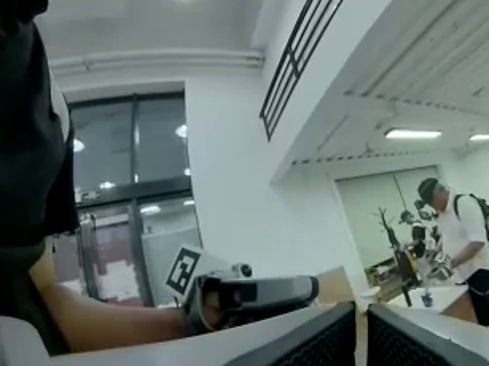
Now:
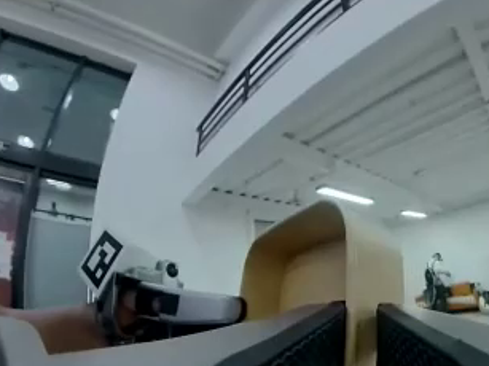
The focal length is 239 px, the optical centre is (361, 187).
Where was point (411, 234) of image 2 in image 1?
[485, 157]
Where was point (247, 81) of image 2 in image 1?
[293, 58]
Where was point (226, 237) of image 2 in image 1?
[316, 202]
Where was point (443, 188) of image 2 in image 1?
out of view
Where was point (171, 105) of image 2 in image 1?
[229, 104]
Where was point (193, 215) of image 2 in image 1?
[281, 191]
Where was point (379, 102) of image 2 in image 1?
[423, 35]
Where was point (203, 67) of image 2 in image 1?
[243, 61]
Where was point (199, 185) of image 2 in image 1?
[280, 164]
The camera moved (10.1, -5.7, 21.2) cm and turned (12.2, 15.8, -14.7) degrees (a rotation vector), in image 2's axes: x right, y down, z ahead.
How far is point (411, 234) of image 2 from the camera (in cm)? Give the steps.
Match in image 1: (485, 157)
Lens distortion: too large to triangulate
Depth ≈ 670.6 cm
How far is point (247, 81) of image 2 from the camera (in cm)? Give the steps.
Match in image 1: (293, 58)
Lens distortion: too large to triangulate
Depth ≈ 260.7 cm
